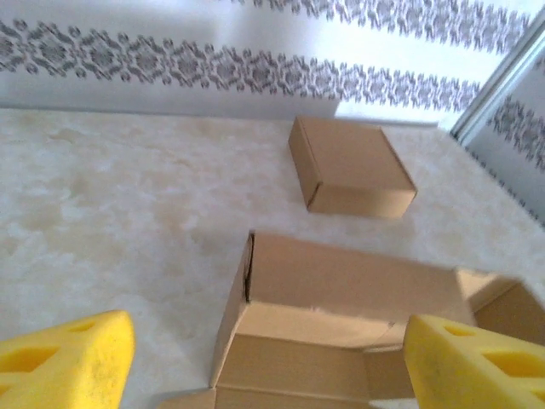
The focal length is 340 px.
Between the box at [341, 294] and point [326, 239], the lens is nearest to the box at [341, 294].
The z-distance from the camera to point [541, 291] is 47 centimetres.
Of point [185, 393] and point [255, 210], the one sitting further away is point [255, 210].
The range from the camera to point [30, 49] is 44 centimetres.
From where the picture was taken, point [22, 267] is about 31 centimetres away.
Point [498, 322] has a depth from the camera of 26 centimetres.
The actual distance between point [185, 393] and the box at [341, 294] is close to 17 centimetres.
